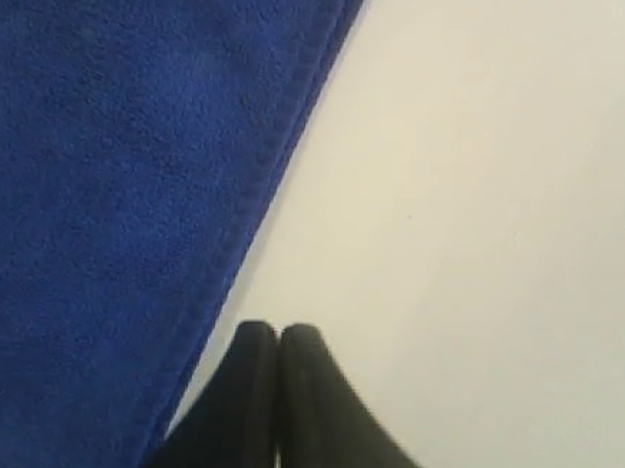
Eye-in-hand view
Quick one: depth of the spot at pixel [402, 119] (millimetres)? 189 millimetres
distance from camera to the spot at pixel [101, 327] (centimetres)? 18.2 centimetres
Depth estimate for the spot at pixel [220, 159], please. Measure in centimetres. 17.7 centimetres
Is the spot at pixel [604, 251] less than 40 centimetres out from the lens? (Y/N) Y
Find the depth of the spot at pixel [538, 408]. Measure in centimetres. 20.0 centimetres
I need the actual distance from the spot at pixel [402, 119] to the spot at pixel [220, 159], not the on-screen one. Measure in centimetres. 5.0 centimetres
